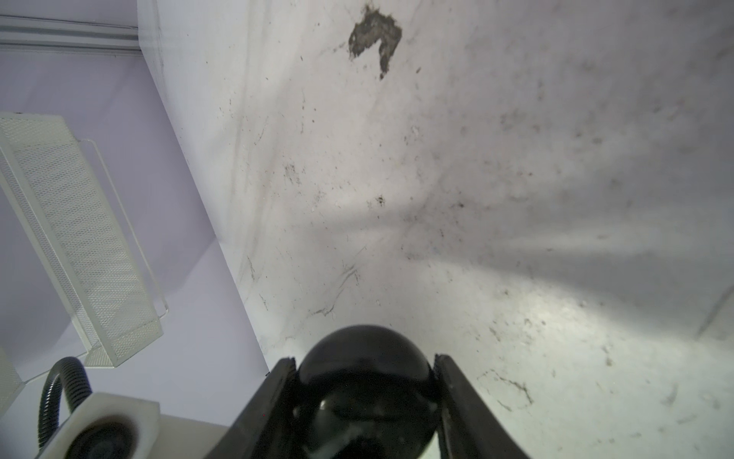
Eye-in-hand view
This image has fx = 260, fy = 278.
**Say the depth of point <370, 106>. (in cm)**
13.1 centimetres.

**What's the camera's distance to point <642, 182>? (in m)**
The depth is 0.071 metres.

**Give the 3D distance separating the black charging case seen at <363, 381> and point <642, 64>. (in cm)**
Straight line: 10.7 centimetres.

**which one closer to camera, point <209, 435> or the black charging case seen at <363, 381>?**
That would be the black charging case seen at <363, 381>.

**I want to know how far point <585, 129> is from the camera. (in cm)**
The camera is 7.6 centimetres from point <585, 129>.

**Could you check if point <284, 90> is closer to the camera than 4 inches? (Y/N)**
N

